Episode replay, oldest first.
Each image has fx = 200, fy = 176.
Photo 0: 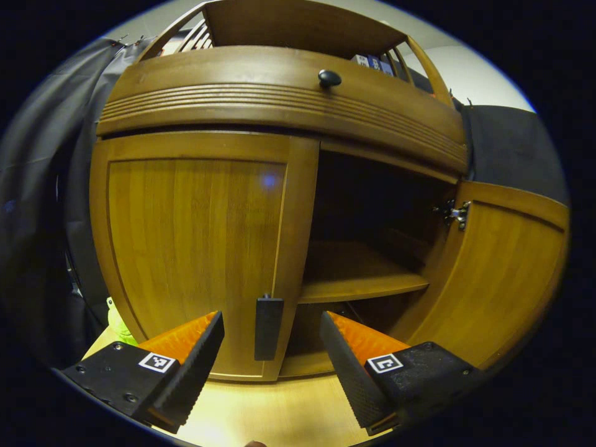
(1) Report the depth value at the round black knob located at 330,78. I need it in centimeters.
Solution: 15.4 centimeters
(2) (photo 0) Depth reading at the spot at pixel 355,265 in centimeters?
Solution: 35.6 centimeters
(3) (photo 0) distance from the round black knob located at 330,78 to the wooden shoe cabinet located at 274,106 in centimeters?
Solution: 7.2 centimeters
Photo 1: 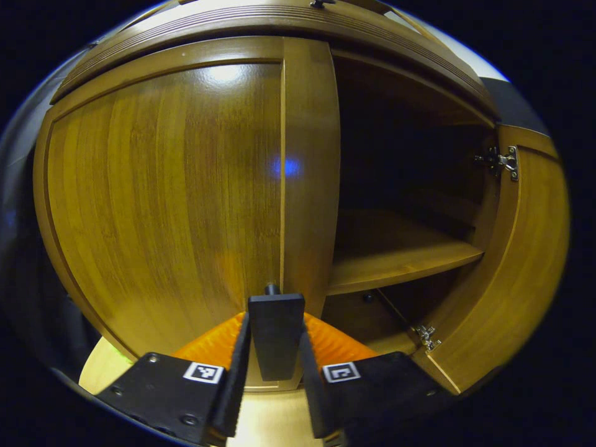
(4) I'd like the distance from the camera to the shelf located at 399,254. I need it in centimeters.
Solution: 18.5 centimeters
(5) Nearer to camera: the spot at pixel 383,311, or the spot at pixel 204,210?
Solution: The spot at pixel 204,210
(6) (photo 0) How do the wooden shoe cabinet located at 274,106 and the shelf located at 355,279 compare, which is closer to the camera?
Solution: The wooden shoe cabinet
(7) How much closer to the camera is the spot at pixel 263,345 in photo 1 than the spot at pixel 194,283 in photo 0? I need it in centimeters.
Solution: 9.2 centimeters
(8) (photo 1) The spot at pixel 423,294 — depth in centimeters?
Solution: 31.3 centimeters
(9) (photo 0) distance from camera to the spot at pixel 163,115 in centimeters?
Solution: 13.8 centimeters
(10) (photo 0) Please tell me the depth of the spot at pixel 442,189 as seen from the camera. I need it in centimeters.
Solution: 27.7 centimeters
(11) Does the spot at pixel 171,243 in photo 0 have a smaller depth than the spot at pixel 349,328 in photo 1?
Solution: Yes
